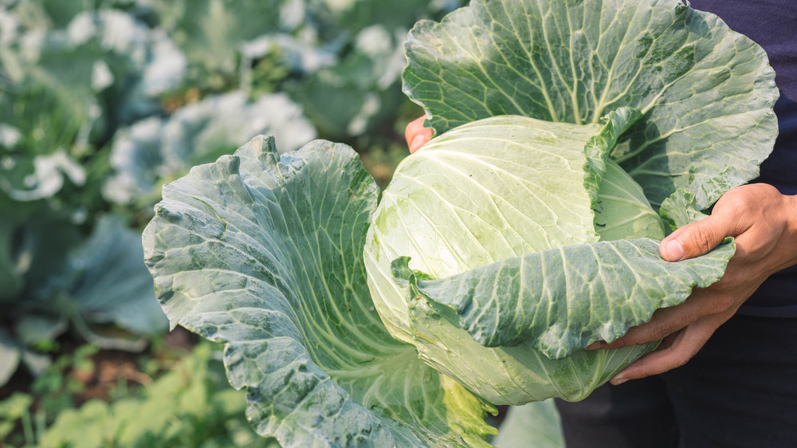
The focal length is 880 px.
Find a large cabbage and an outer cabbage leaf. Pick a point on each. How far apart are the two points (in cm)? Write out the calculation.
Large cabbage: at (501, 223), depth ≈ 69.6 cm
Outer cabbage leaf: at (299, 300), depth ≈ 73.0 cm
Difference across the image ≈ 17.6 cm
Depth difference = 73.0 − 69.6 = 3.4 cm
Distance = √(difference across the image² + depth difference²) = √(17.6² + 3.4²) = 17.9 cm
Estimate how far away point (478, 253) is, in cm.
68.9
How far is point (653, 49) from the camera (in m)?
0.748
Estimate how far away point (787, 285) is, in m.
0.761
